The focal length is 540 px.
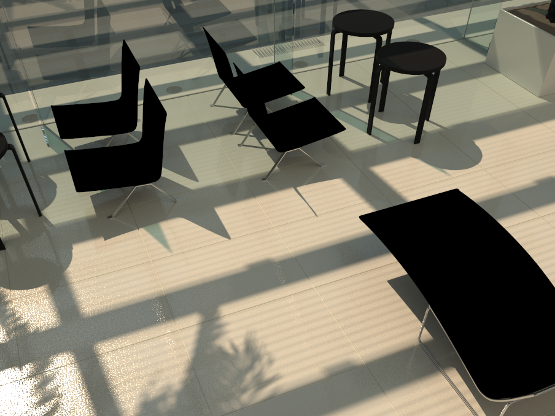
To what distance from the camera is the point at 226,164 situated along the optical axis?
565 cm

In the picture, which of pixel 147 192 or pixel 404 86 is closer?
pixel 147 192

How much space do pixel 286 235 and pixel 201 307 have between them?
3.57ft

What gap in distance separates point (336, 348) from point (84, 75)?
14.0 ft

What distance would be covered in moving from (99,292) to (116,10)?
10.5 feet

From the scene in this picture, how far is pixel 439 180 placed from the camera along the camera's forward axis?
5.42 m

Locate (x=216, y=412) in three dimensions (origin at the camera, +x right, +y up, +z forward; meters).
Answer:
(-0.40, -1.33, 3.35)

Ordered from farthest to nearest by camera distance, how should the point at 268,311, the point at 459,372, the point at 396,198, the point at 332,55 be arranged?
the point at 332,55 > the point at 396,198 > the point at 268,311 > the point at 459,372

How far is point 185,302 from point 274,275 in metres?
0.76

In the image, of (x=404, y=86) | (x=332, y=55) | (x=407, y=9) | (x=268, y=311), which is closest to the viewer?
(x=268, y=311)

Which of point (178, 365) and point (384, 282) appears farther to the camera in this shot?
point (384, 282)

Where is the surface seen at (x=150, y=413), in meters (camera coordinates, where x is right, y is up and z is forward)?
(-0.84, -1.34, 3.34)

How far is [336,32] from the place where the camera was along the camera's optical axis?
6361 millimetres

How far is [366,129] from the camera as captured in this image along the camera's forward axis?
20.2ft

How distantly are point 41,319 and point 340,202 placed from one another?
2.81m

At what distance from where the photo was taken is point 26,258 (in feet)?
14.8

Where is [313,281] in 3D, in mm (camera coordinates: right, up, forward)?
(292, -590, 4317)

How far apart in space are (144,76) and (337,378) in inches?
172

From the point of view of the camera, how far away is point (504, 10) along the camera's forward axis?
7016mm

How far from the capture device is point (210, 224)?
16.0ft

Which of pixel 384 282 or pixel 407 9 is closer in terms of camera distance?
pixel 384 282

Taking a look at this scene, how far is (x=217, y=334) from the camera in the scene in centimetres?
387

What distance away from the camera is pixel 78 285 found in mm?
4267
